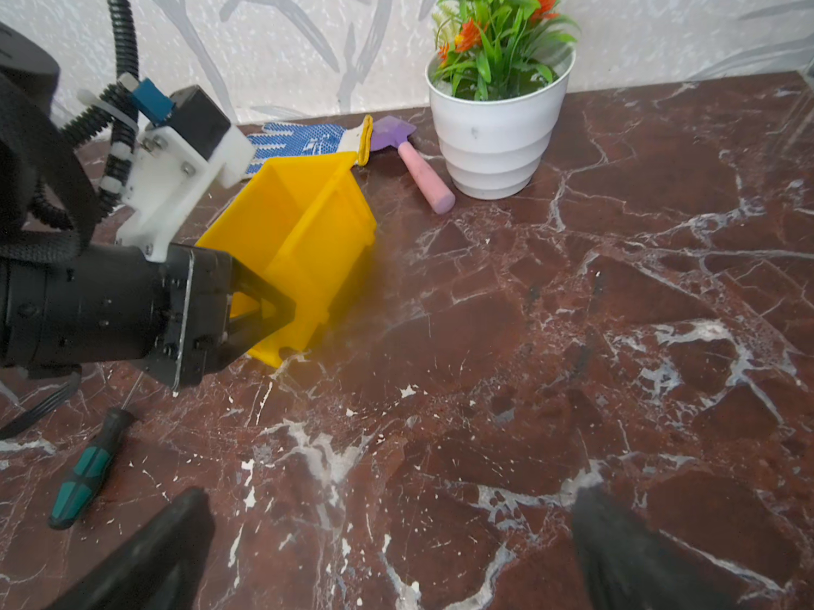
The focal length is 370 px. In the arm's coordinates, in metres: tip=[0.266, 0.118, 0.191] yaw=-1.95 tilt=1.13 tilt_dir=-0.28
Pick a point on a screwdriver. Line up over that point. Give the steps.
Screwdriver: at (86, 467)
Spot straight below the gripper: (446, 558)
Gap right in the image ≈ -0.281 m
Gap up in the image ≈ 0.056 m
Image right, in the arm's axes = (cos(yaw), sin(yaw)) = (cos(-1.95), sin(-1.95)) = (-0.370, -0.929)
Image up, in the arm's axes = (-sin(yaw), cos(yaw)) = (0.929, -0.370)
Move = gap right · image right + gap up · image up = -0.281 · (-0.370, -0.929) + 0.056 · (0.929, -0.370) = (0.156, 0.240) m
Goal = tip + move = (0.266, 0.118) + (0.156, 0.240) = (0.422, 0.358) m
Length of the move = √(0.156² + 0.240²) = 0.286 m
Lined up already (within 0.02 m)? 0.286 ≥ 0.02, so no
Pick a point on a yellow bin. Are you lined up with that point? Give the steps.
Yellow bin: at (306, 219)
Spot straight below the gripper: (446, 558)
Gap right in the image ≈ -0.089 m
Gap up in the image ≈ 0.211 m
Image right, in the arm's axes = (cos(yaw), sin(yaw)) = (cos(-1.95), sin(-1.95)) = (-0.370, -0.929)
Image up, in the arm's axes = (-sin(yaw), cos(yaw)) = (0.929, -0.370)
Move = gap right · image right + gap up · image up = -0.089 · (-0.370, -0.929) + 0.211 · (0.929, -0.370) = (0.229, 0.005) m
Goal = tip + move = (0.266, 0.118) + (0.229, 0.005) = (0.495, 0.123) m
Length of the move = √(0.229² + 0.005²) = 0.229 m
Lined up (within 0.02 m)? 0.229 ≥ 0.02, so no
